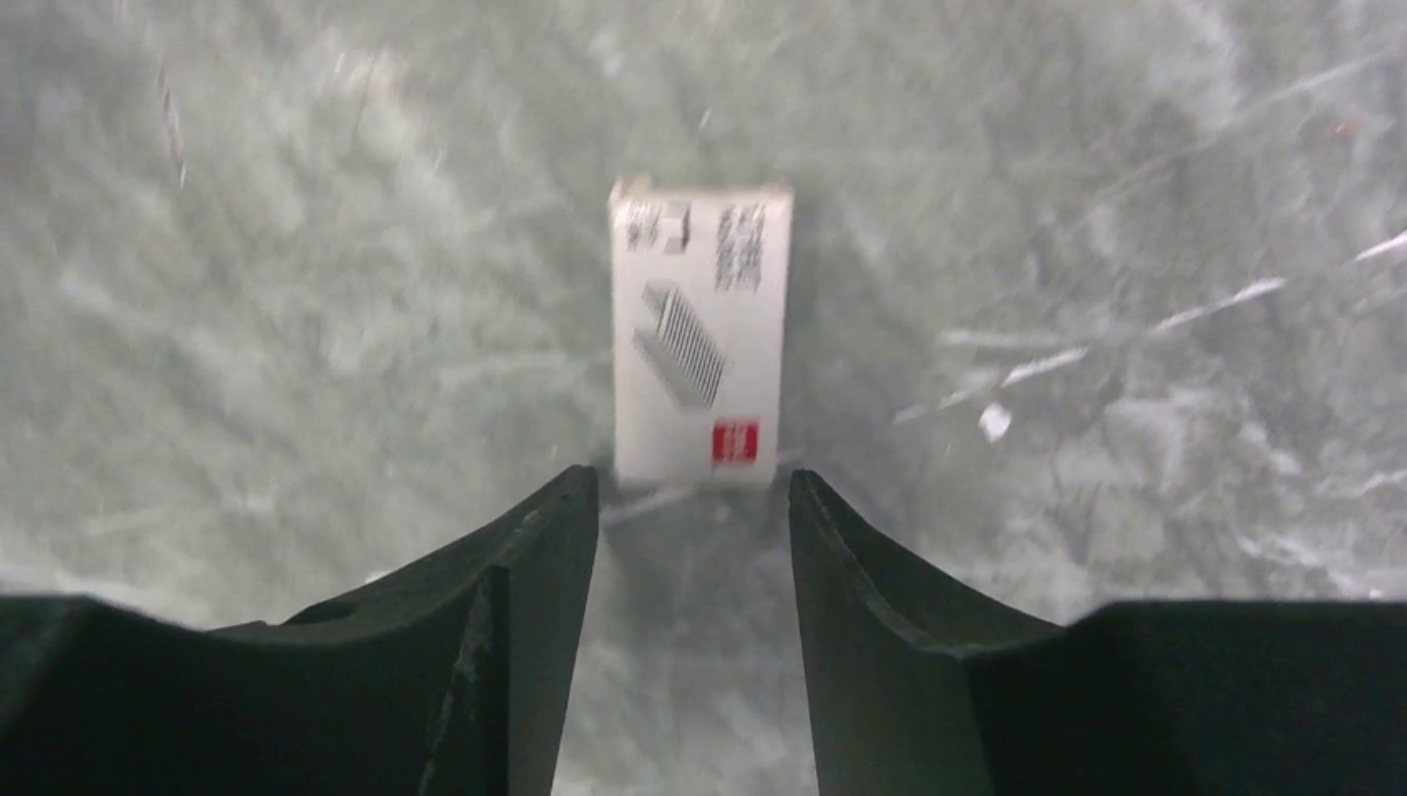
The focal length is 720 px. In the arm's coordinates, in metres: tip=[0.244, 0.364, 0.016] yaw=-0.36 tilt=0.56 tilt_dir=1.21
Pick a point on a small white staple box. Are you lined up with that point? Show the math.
Small white staple box: pixel (701, 241)
Going straight down, the gripper lands at: (689, 472)
Error right in the image ≈ 0.003 m
Error up in the image ≈ 0.050 m
Image right, in the arm's axes = (cos(yaw), sin(yaw)) = (cos(-0.36), sin(-0.36)) = (0.936, -0.352)
Image up, in the arm's axes = (-sin(yaw), cos(yaw)) = (0.352, 0.936)
Move = error right × image right + error up × image up = 0.003 × (0.936, -0.352) + 0.050 × (0.352, 0.936) = (0.020, 0.046) m
Target = tip + move = (0.244, 0.364) + (0.020, 0.046) = (0.264, 0.410) m
Distance to move = √(0.020² + 0.046²) = 0.050 m
Lined up (within 0.02 m)? 0.050 ≥ 0.02, so no
